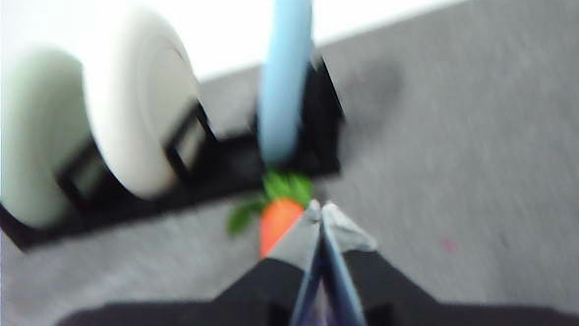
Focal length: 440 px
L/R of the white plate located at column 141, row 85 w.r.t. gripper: left
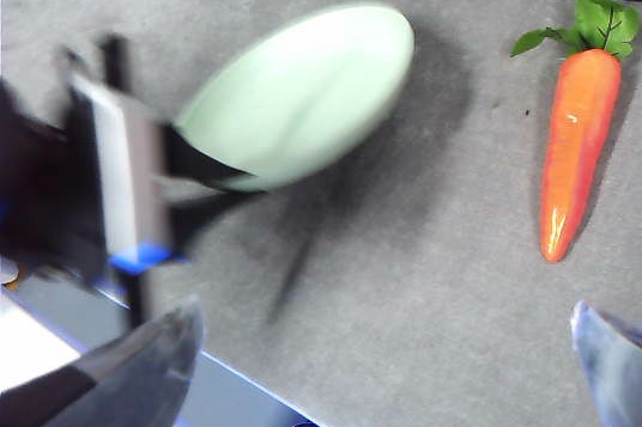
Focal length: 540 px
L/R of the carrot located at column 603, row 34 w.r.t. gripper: right
